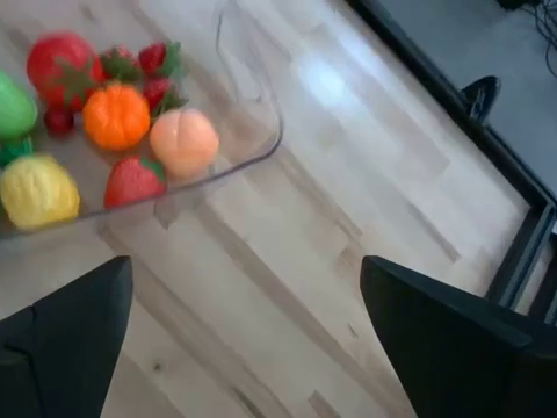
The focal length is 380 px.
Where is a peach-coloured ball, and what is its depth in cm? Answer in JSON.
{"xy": [183, 137], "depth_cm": 29.0}
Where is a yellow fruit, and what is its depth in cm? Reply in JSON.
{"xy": [40, 195], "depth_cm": 24.3}
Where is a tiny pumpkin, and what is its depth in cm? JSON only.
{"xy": [116, 117], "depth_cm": 28.7}
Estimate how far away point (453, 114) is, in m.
0.460
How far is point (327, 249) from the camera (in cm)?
35.7
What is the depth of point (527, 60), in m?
2.183
